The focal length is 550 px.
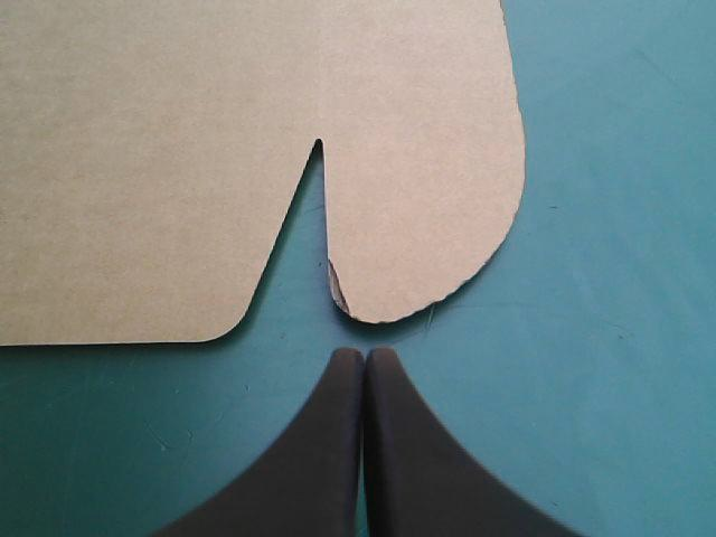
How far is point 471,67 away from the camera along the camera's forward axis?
0.905 feet

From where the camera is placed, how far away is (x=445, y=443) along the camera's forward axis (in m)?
0.082

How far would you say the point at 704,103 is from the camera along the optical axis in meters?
0.265

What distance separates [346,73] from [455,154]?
7.0 centimetres

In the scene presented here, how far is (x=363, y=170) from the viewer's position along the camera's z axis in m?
0.249

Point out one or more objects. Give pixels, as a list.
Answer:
- thin notch (319, 156)

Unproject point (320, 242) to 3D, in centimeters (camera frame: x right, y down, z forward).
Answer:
(-1.6, 0.0, 23.7)

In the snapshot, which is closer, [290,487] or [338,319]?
[290,487]

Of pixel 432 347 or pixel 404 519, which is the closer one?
pixel 404 519

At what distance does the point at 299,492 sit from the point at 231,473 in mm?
144

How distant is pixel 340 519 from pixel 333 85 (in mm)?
234

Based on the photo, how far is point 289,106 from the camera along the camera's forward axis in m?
0.264

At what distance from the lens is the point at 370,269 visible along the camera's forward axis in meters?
0.227

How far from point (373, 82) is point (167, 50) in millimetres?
104

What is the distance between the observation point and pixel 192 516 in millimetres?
62

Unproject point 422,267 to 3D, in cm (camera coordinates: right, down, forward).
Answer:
(2.7, 1.1, 22.8)

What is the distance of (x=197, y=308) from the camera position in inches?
8.72

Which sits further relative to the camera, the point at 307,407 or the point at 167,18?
the point at 167,18
